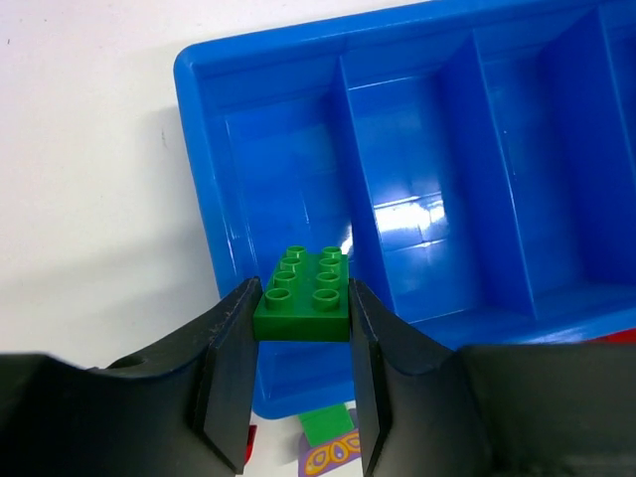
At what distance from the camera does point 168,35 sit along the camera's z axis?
0.924ft

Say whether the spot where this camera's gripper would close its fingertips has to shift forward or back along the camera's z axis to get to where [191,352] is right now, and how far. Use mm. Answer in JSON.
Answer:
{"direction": "back", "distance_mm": 70}

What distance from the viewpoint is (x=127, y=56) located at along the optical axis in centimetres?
28.0

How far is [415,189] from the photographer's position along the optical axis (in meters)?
0.29

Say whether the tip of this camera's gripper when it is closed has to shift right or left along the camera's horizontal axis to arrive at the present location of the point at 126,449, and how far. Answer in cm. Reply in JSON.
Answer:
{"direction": "left", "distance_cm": 2.0}

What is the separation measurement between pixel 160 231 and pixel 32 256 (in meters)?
0.09

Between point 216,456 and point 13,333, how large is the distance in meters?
0.27

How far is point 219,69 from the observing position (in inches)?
8.26

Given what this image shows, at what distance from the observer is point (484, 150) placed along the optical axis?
0.25 m

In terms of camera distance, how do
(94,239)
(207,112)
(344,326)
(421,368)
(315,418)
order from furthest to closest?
1. (94,239)
2. (315,418)
3. (207,112)
4. (344,326)
5. (421,368)

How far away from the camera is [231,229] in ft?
0.68

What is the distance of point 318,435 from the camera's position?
25.7cm

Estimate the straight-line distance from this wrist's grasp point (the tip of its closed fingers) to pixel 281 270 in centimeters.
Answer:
1.7

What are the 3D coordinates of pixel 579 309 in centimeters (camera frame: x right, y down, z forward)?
(15.4, 4.2, 23.0)

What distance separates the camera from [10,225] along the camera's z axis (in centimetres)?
27.4

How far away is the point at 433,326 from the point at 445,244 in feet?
0.20

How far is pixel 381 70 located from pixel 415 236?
119 millimetres

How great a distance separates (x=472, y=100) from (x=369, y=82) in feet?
0.25

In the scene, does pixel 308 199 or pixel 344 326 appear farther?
pixel 308 199

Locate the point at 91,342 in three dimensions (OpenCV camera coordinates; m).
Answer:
(-0.165, 0.074, 0.277)

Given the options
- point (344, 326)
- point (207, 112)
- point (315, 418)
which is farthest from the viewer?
point (315, 418)

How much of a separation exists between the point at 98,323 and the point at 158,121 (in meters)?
0.15

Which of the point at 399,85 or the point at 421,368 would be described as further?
the point at 399,85

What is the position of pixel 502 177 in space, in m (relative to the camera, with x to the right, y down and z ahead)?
(0.111, -0.038, 0.237)

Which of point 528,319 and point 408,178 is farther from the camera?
point 408,178

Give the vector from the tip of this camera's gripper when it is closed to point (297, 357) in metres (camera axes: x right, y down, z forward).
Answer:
(-0.009, 0.061, 0.111)

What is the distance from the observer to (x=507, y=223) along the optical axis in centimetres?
24.2
